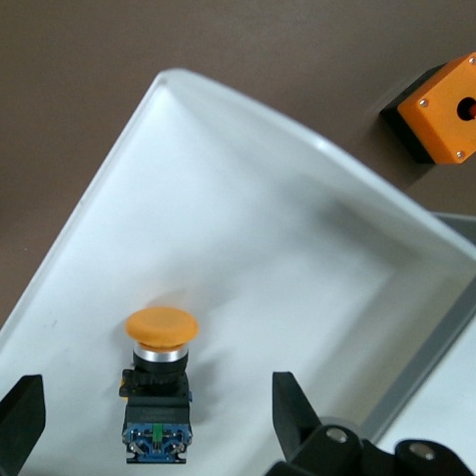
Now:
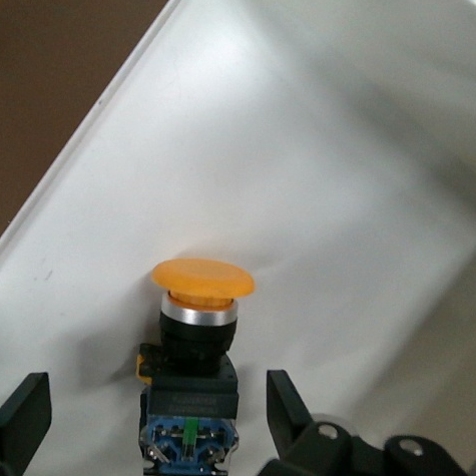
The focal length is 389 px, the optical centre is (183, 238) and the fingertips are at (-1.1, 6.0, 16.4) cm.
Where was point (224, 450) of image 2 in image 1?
[183, 444]
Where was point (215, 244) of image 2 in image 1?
[176, 293]
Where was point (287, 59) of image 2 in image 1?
[222, 155]
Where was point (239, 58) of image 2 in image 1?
[184, 161]
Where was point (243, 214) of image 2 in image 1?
[194, 272]
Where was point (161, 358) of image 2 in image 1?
[135, 383]
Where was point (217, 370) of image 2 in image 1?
[175, 389]
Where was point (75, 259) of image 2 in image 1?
[72, 311]
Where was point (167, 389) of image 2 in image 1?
[139, 405]
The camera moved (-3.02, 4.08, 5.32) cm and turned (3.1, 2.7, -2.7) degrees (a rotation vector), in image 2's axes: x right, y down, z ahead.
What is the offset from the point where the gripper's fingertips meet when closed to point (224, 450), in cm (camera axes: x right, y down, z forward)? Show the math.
In image 1: (183, 444)
Lens distortion: small
With the camera's turn undone = (183, 444) rotated by (-3.1, -2.7, 2.7) degrees = (154, 471)
Shift in x = 154 - 224 = -70 px
Pixels from centre = 154 - 183 = -29 px
Depth = (focal length * move right - pixels from centre * move ahead) / shift = (389 * (-3.02) - (-29) * 5.32) / (-70) = (-1174.78 - (-154.28)) / (-70) = -1020.5 / (-70) = 14.6 cm
Right of the camera ~ 1.6 cm
Down from the camera ~ 8.1 cm
From the fingertips = (right, down, depth) - fingertips = (1.6, 8.1, 14.6) - (-1.1, 6.0, 16.4) = (2.7, 2.1, -1.8) cm
Between the fingers? no
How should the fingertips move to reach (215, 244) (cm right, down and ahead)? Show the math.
In image 1: (176, 293)
Lens distortion: small
With the camera's turn undone = (176, 293) rotated by (-3.1, -2.7, 2.7) degrees = (154, 314)
Shift in y = 314 - 244 = 70 px
Pixels from centre = 314 - 238 = 76 px
Depth = (focal length * move down - pixels from centre * move ahead) / shift = (389 * 4.08 - 76 * 5.32) / 70 = (1587.12 - 404.32) / 70 = 1182.8 / 70 = 16.9 cm
Right of the camera = (x - centre x) * depth / focal length = (215 - 183) * 16.9 / 389 = 1.4 cm
Down from the camera = (y - centre y) * depth / focal length = (244 - 238) * 16.9 / 389 = 0.3 cm
From the fingertips = (right, down, depth) - fingertips = (1.4, 0.3, 16.9) - (-1.1, 6.0, 16.4) = (2.5, -5.7, 0.5) cm
Between the fingers? no
